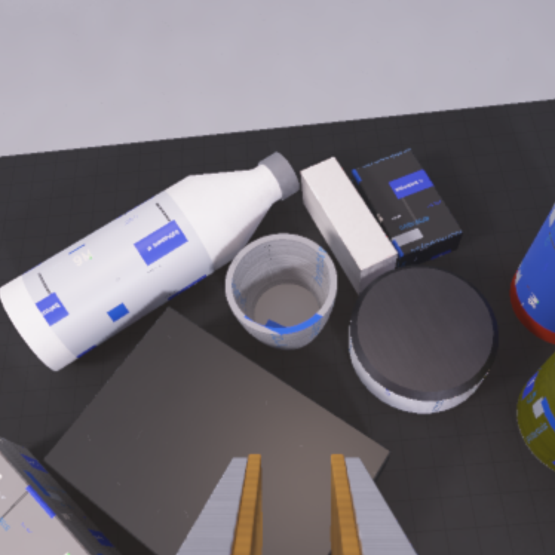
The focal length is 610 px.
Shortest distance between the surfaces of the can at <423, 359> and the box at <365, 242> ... 0.5 centimetres
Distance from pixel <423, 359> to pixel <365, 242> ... 8.0 centimetres
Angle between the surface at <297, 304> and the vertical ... 90°
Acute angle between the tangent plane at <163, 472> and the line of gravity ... 90°
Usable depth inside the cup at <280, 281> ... 4.5 centimetres
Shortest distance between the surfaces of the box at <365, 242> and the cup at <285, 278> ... 1.6 centimetres
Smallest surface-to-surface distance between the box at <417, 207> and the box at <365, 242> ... 0.6 centimetres
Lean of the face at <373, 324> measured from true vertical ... 90°
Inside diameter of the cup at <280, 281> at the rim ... 5.8 centimetres
